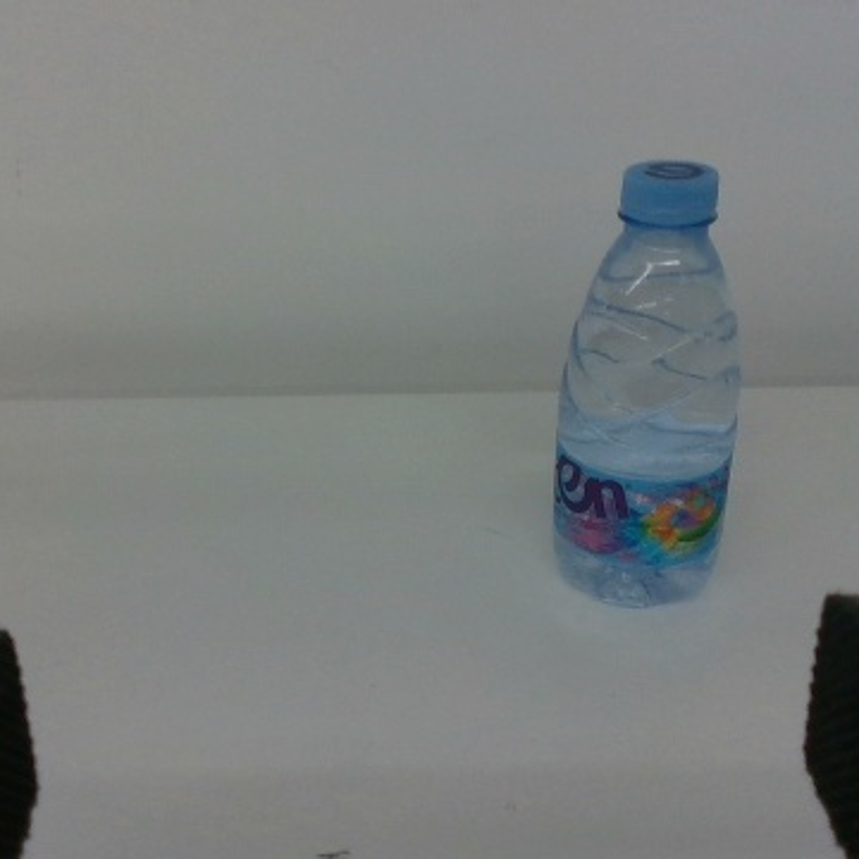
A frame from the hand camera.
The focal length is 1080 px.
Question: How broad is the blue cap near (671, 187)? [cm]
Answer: Approximately 3.0 centimetres.

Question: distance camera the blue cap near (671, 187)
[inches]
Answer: I'd say 14.0 inches.

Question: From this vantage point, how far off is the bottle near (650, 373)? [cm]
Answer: The depth is 37.1 centimetres.

